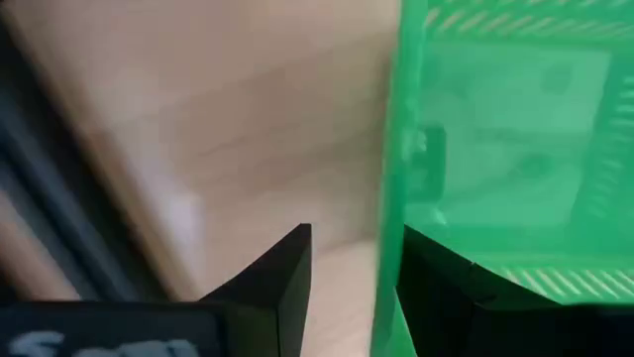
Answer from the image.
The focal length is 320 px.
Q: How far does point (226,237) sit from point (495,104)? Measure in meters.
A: 0.136
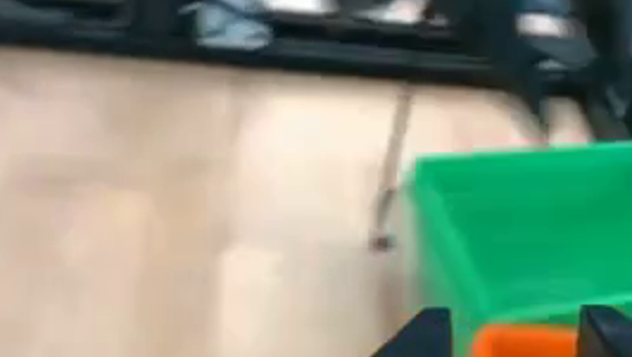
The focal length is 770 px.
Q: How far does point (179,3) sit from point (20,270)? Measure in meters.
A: 0.261
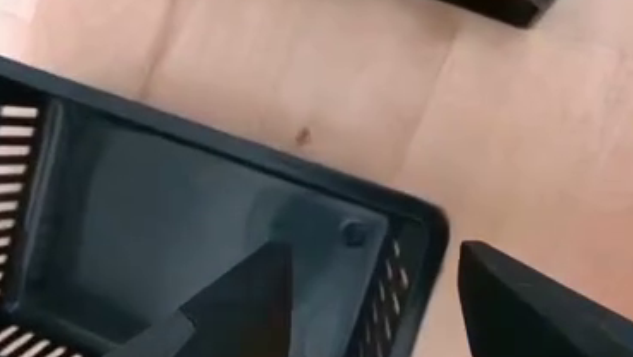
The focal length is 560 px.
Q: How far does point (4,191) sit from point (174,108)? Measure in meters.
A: 0.071
